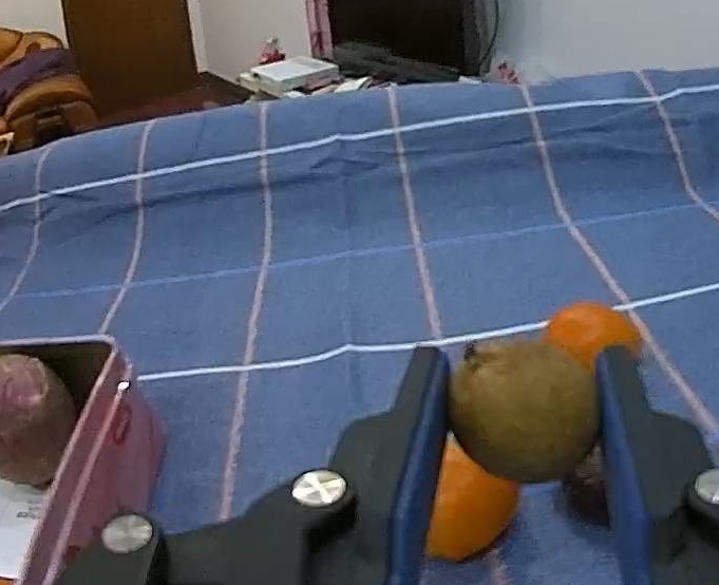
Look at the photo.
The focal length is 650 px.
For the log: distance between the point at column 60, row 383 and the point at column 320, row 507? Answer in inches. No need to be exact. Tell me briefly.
roughly 8 inches

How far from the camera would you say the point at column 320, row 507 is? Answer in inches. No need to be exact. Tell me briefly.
Around 3 inches.

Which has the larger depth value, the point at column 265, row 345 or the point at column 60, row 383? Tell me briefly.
Farther: the point at column 265, row 345

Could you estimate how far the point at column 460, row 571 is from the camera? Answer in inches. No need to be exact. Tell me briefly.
Roughly 7 inches from the viewpoint.

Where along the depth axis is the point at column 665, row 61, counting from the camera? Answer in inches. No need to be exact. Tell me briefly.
I'd say 47 inches.

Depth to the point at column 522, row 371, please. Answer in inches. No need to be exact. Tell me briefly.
The point at column 522, row 371 sits about 4 inches away.

